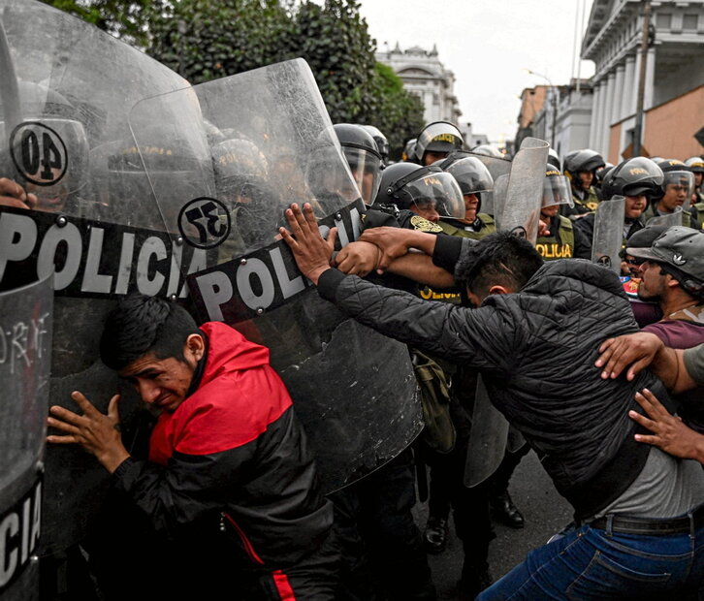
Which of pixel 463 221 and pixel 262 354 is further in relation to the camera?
pixel 463 221

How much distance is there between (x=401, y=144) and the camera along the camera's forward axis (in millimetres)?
25516

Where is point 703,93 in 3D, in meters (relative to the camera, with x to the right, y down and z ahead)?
(10.44, -6.15, 20.66)

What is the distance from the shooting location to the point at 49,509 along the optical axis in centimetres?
165

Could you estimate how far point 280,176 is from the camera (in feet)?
5.98

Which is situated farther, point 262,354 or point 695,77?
point 695,77

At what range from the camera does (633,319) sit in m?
2.03

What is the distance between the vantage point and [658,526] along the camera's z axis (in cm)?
192

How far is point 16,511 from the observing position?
3.52 feet

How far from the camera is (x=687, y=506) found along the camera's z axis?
1.97m

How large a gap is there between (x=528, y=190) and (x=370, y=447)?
1310 millimetres

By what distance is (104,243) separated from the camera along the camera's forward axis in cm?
158

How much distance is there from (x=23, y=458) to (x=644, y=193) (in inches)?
209

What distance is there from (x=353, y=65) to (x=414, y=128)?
22.7 metres

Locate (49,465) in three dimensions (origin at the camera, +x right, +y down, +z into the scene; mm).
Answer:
(-721, 395, 1661)

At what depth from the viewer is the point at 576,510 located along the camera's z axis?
2029 millimetres

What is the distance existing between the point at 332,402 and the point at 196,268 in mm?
540

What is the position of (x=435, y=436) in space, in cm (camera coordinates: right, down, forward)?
(36, 58, 298)

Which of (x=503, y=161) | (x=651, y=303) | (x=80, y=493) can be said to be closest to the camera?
(x=80, y=493)

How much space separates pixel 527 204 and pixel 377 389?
1.19 metres

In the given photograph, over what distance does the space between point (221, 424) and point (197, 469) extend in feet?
0.42

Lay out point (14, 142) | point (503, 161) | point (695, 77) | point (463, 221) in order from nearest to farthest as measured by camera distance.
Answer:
1. point (14, 142)
2. point (463, 221)
3. point (503, 161)
4. point (695, 77)

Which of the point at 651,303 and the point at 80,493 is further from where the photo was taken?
the point at 651,303
